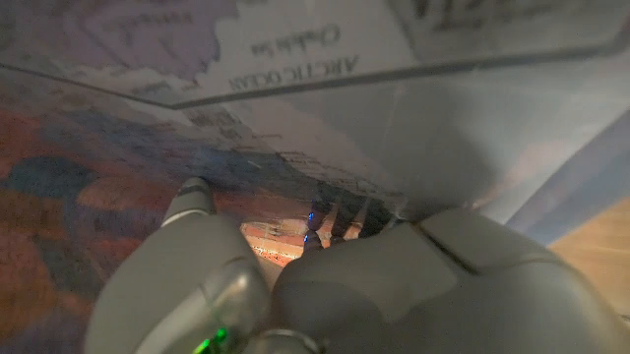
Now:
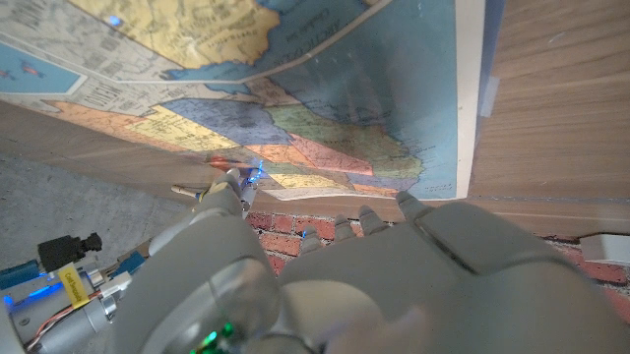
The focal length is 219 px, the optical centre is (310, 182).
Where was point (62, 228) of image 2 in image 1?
out of view
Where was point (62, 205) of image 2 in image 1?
out of view
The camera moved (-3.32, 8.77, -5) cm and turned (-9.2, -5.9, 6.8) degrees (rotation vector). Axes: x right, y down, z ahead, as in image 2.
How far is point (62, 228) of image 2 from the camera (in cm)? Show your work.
Same point in image 1: out of view, so can't triangulate
Depth by eye ≈ 70.7 cm
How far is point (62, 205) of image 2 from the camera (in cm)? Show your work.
Same point in image 1: out of view, so can't triangulate
Depth by eye ≈ 70.3 cm
